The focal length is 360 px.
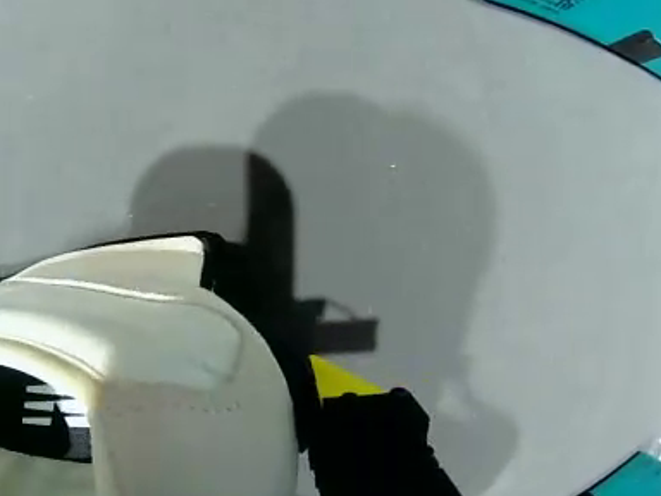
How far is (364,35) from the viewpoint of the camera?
0.507 ft

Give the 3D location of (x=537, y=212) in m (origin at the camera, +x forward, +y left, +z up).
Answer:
(0.183, -0.118, 0.018)

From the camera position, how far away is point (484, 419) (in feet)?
0.620

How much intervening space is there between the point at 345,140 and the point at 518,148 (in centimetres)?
10.0

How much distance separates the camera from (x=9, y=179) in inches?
4.91

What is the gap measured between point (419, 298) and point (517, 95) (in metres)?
0.126

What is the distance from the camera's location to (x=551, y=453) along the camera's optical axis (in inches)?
8.28

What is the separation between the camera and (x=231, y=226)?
15.1 centimetres

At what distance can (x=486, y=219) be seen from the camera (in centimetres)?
17.5

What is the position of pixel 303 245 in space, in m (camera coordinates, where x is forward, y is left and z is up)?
(0.158, 0.012, 0.001)

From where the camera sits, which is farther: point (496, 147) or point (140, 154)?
point (496, 147)

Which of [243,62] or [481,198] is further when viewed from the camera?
[481,198]

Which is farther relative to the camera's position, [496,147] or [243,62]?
[496,147]

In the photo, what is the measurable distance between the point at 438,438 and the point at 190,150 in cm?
19.9

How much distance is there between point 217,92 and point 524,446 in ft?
0.932

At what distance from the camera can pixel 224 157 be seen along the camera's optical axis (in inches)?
5.80

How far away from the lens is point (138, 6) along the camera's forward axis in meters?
0.131

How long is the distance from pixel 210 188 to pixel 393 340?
10.9 cm

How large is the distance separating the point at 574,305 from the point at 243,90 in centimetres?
22.9

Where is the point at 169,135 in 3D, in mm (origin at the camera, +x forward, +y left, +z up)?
(141, 69, 49)

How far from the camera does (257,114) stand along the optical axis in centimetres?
14.8
